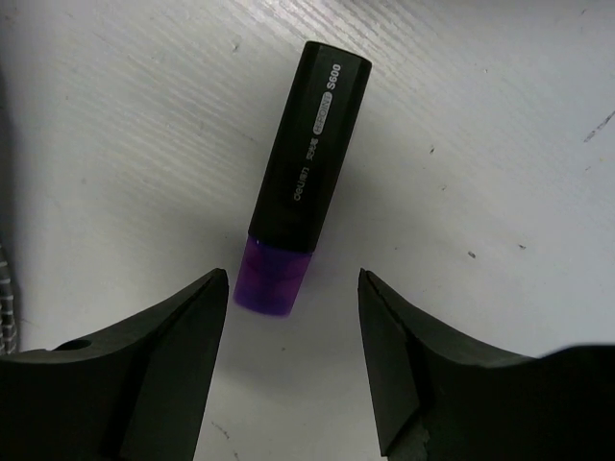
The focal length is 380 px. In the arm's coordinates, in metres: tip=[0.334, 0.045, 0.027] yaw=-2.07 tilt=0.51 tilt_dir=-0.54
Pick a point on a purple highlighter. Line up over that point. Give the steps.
Purple highlighter: at (314, 132)
Where the gripper would land: (292, 276)
Error right in the picture: about 0.008 m
Error up in the picture: about 0.056 m
Picture right, in the arm's axes = (cos(yaw), sin(yaw)) = (cos(-2.07), sin(-2.07)) = (-0.479, -0.878)
Picture up, in the arm's axes = (-sin(yaw), cos(yaw)) = (0.878, -0.479)
Move = error right * picture right + error up * picture up = 0.008 * (-0.479, -0.878) + 0.056 * (0.878, -0.479) = (0.045, -0.034) m
Target = tip + move = (0.334, 0.045) + (0.045, -0.034) = (0.379, 0.011) m
Length of the move = sqrt(0.045^2 + (-0.034)^2) = 0.056 m
Lined up before moving (within 0.02 m)? 0.056 >= 0.02, so no
